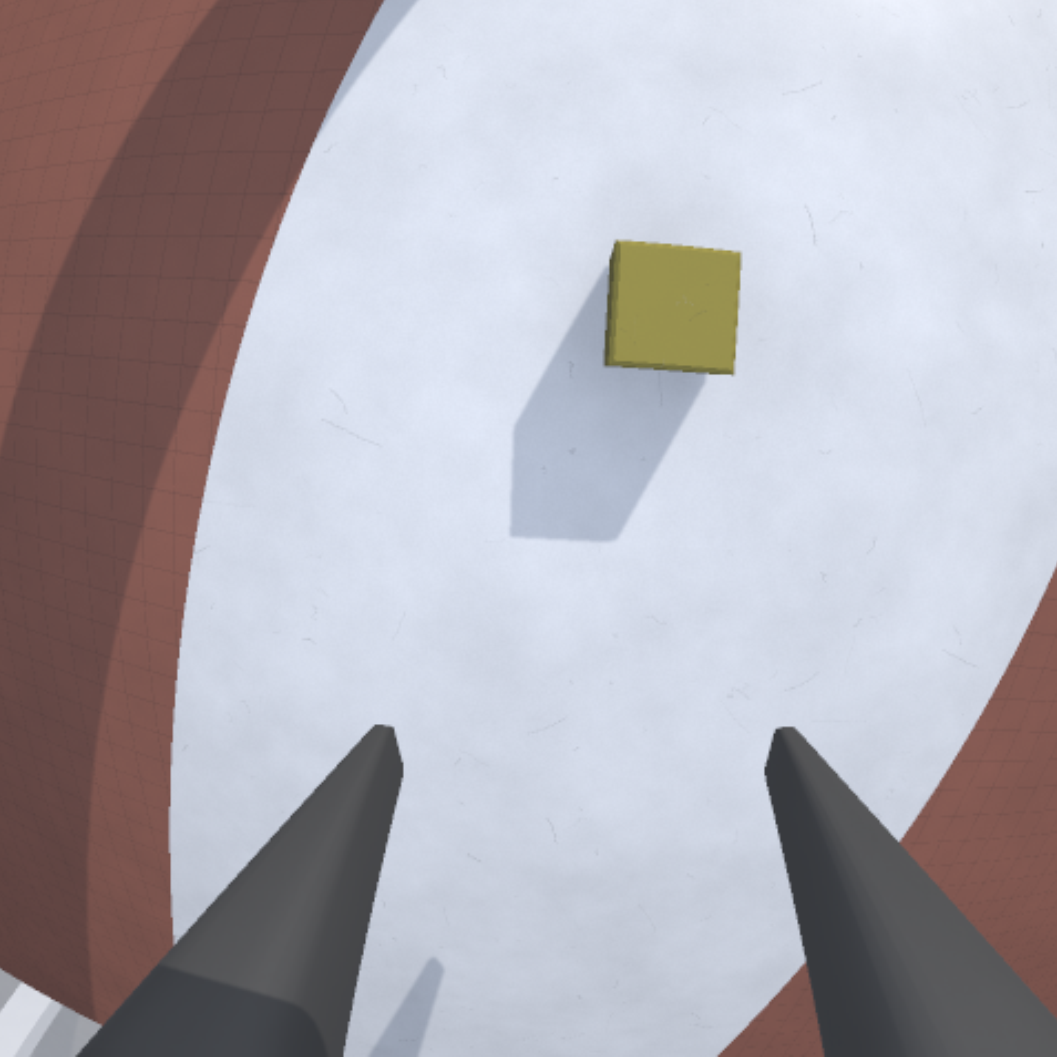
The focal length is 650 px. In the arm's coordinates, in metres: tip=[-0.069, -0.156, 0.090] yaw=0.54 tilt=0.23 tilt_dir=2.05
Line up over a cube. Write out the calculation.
Cube: pixel (672, 309)
Spot straight below the gripper: (580, 570)
Error right in the image ≈ 0.023 m
Error up in the image ≈ 0.079 m
Image right, in the arm's axes = (cos(yaw), sin(yaw)) = (cos(0.54), sin(0.54)) = (0.858, 0.514)
Image up, in the arm's axes = (-sin(yaw), cos(yaw)) = (-0.514, 0.858)
Move = error right × image right + error up × image up = 0.023 × (0.858, 0.514) + 0.079 × (-0.514, 0.858) = (-0.021, 0.080) m
Target = tip + move = (-0.069, -0.156) + (-0.021, 0.080) = (-0.090, -0.076) m
Length of the move = √((-0.021)² + 0.080²) = 0.083 m
Lined up to begin with (within 0.02 m)? 0.083 ≥ 0.02, so no
